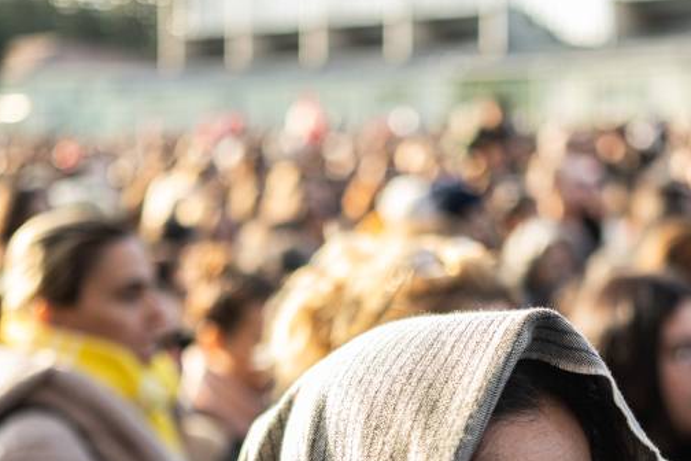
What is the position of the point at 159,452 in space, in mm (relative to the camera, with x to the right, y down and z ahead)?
(-501, 599, 3849)

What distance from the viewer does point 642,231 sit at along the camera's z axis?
7.82 meters

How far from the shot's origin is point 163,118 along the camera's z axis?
185ft

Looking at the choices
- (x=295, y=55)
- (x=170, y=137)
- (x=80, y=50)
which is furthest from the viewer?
(x=80, y=50)

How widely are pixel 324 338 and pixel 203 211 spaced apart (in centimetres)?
620

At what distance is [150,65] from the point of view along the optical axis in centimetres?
7006

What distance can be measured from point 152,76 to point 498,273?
55.3 m

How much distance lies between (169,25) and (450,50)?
18198mm

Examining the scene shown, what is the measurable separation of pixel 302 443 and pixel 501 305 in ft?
5.27

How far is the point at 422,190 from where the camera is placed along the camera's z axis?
743 centimetres

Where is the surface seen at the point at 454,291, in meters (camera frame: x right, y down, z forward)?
(0.25, 0.14, 3.30)

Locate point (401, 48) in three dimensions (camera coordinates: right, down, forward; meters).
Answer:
(2.07, -6.70, 52.61)

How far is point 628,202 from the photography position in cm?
1000

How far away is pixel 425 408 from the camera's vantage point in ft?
5.35

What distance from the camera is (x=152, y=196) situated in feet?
32.4

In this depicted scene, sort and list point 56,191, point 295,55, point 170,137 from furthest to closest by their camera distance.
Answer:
point 295,55
point 170,137
point 56,191

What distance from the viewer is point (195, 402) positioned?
5.25 m

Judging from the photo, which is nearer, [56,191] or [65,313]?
[65,313]

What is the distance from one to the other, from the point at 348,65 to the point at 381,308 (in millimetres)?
50075

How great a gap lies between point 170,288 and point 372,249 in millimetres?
2886

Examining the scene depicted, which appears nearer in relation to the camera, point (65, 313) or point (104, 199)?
point (65, 313)

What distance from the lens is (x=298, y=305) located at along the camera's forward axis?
3.46 meters
